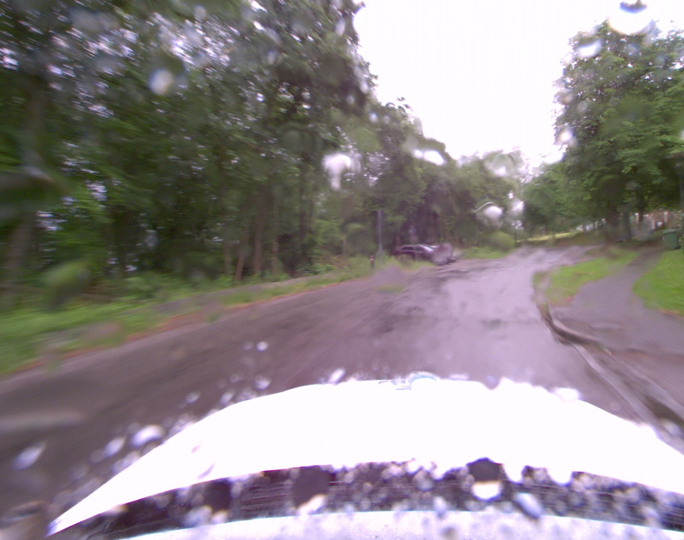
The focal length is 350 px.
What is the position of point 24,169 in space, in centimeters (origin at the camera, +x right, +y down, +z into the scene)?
(-884, -291, 1164)

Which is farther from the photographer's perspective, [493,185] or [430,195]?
[493,185]

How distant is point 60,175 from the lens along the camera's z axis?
45.4 ft

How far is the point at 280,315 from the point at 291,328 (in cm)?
132

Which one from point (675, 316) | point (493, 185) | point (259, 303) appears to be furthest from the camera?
point (493, 185)

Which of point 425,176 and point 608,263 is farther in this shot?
point 425,176

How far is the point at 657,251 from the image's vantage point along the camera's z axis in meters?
16.1

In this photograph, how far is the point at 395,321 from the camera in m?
7.11

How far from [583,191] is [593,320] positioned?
67.0 feet

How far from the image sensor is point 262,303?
10.5m

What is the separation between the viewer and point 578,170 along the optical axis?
79.2 feet

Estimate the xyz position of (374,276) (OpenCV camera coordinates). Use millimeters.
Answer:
(1675, 306, 17093)

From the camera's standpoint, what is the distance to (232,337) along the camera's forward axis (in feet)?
22.1

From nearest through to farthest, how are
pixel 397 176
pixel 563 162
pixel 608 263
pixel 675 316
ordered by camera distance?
pixel 675 316
pixel 608 263
pixel 563 162
pixel 397 176

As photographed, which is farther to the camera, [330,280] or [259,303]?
[330,280]

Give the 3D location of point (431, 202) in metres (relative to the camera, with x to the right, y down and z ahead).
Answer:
(11.91, -8.68, 44.52)

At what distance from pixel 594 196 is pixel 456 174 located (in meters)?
24.5

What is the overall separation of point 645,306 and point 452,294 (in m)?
4.66

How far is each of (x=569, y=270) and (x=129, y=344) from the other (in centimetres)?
1466

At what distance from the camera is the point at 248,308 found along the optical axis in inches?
379

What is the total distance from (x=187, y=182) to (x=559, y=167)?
995 inches

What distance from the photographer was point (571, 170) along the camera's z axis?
2163 centimetres

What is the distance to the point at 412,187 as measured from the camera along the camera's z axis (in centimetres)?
4359
